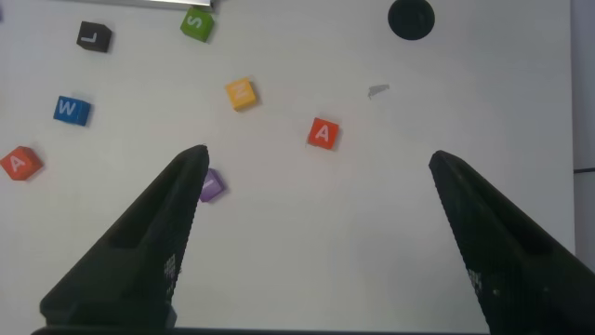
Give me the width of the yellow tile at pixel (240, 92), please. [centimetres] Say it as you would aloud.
three centimetres
